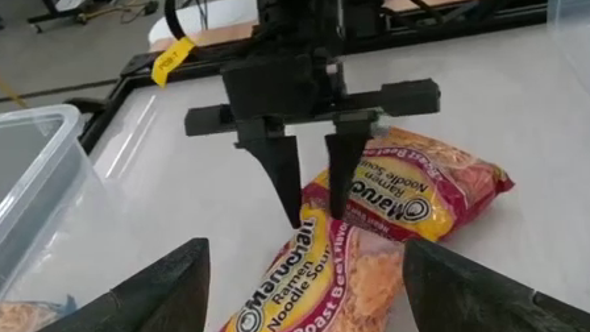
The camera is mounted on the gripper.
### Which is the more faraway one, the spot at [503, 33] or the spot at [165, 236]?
the spot at [503, 33]

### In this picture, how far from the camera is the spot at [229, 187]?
approximately 0.440 m

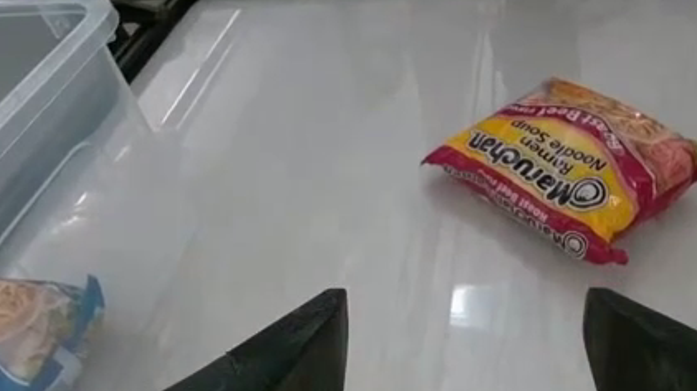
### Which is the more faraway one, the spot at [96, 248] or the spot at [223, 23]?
the spot at [223, 23]

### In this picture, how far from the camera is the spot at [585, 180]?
approximately 0.273 m

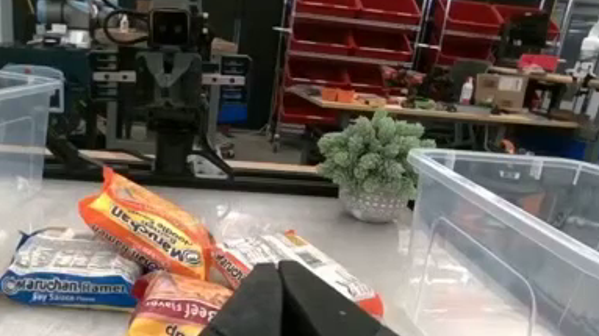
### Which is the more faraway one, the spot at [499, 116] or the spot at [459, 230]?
the spot at [499, 116]

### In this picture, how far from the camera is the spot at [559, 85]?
approximately 3.855 m

